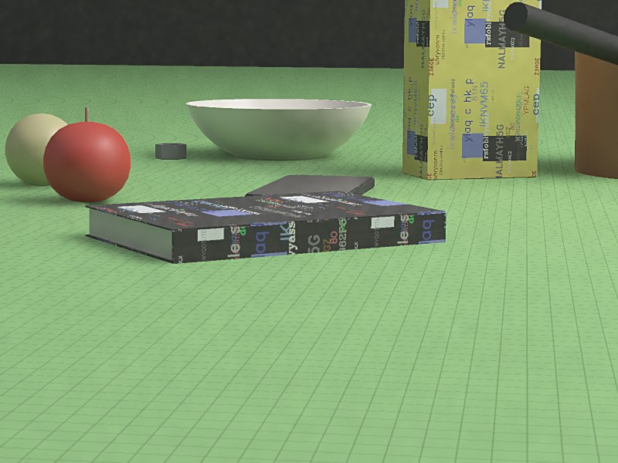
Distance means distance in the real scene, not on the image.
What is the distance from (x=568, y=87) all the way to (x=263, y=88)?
0.607 metres

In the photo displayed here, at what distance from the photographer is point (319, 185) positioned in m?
1.181

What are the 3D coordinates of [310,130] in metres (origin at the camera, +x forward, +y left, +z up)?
(1.435, -0.001, 0.092)

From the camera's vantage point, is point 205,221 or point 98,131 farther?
point 98,131

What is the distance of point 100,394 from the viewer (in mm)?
560

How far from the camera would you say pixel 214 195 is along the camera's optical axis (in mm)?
1183

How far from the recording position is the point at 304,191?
3.736 feet

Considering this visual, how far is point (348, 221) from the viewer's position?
0.909 metres

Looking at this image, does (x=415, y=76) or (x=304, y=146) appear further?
(x=304, y=146)

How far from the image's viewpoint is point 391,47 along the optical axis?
4136 mm

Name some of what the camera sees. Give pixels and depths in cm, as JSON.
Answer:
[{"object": "nut", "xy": [171, 151], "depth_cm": 147.3}]

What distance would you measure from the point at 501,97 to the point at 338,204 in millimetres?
384

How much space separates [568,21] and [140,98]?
1.426 m

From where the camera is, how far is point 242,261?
865 millimetres

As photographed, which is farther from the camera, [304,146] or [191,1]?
[191,1]

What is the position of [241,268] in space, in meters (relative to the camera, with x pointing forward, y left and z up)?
(0.844, 0.036, -0.020)

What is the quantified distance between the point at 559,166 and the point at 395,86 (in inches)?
65.66

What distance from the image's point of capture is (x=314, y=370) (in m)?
0.602
